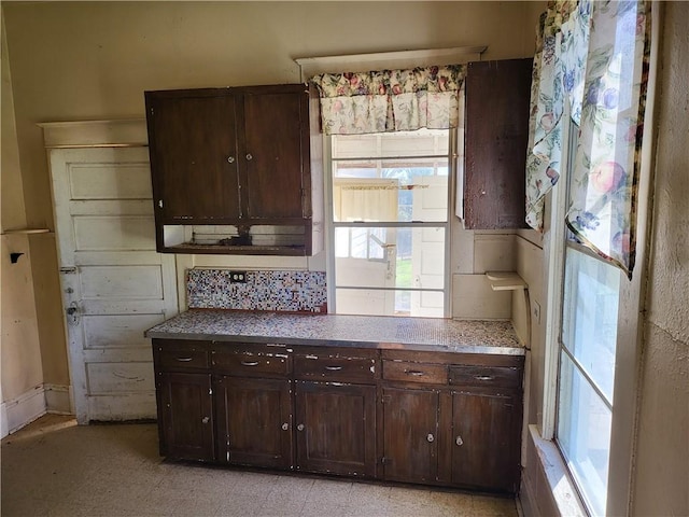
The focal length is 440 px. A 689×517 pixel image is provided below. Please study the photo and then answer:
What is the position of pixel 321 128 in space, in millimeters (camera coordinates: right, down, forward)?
(-144, -807, 2762)

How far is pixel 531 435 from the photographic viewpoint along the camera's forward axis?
211 centimetres

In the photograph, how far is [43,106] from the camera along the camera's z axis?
3.12 m

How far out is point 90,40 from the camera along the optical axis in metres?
3.00

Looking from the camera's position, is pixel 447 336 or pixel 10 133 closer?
pixel 447 336

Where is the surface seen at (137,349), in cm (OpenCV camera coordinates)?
(-152, 67, 325)

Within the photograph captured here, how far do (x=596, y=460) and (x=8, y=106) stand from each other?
4.00 metres

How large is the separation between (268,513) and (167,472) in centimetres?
78

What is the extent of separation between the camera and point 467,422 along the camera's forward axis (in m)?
2.38

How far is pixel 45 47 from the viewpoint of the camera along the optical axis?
3053 millimetres

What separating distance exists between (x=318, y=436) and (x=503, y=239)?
1.61 meters

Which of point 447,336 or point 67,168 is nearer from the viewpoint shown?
point 447,336

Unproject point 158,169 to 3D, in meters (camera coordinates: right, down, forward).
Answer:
(-1.14, -0.55, 2.73)

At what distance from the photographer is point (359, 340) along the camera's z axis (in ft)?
8.06

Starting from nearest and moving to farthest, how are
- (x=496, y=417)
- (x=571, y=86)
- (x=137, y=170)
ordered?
(x=571, y=86) → (x=496, y=417) → (x=137, y=170)

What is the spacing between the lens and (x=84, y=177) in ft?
10.2

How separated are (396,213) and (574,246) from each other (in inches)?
51.1

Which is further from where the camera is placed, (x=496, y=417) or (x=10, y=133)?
(x=10, y=133)

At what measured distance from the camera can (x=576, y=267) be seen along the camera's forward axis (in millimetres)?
1721

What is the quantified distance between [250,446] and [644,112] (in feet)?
8.31

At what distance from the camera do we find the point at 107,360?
3262 millimetres

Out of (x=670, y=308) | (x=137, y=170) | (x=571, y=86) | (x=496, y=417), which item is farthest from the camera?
(x=137, y=170)

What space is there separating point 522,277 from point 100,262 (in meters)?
2.84
